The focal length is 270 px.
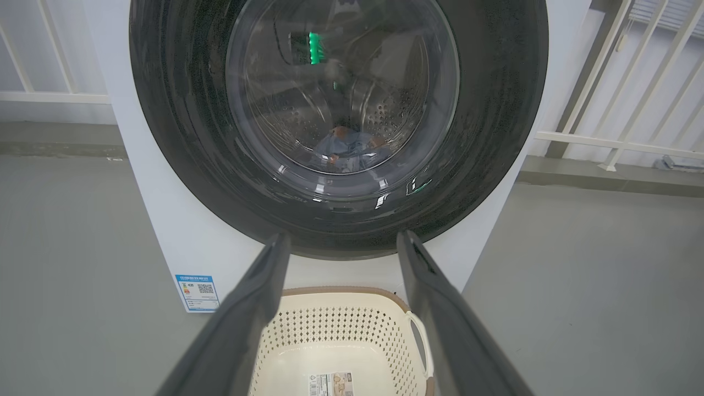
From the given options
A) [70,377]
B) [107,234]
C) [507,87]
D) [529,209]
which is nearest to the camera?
[507,87]

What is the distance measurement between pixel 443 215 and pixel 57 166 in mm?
1230

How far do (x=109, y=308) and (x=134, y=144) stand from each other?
1.322 feet

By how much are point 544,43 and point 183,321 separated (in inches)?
28.18

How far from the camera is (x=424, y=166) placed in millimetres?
373

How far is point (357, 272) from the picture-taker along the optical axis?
49.2 centimetres

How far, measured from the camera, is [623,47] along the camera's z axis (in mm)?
1011

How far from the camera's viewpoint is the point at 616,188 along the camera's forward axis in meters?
1.16

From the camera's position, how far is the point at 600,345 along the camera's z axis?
20.94 inches

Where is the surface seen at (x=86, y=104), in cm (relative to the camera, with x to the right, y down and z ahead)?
(-94.6, -31.7, 91.1)

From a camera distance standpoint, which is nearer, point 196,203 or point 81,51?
point 196,203

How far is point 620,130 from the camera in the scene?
115.6cm

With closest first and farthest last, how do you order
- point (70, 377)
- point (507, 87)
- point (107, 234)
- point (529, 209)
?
point (507, 87), point (70, 377), point (107, 234), point (529, 209)

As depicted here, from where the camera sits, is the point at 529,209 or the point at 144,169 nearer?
the point at 144,169

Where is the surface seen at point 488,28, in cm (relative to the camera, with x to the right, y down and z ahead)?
(14.5, -17.4, 27.6)

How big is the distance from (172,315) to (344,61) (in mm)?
563

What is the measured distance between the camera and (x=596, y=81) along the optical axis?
108.1 centimetres

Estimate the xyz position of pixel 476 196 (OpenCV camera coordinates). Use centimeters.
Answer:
(17.7, 0.5, 37.5)

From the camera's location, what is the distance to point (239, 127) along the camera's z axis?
0.34 metres

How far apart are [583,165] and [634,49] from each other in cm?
50.7

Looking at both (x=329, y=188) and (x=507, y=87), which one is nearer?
(x=507, y=87)

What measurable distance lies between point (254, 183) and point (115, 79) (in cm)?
18.6

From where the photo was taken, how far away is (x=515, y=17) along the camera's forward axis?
0.26 m
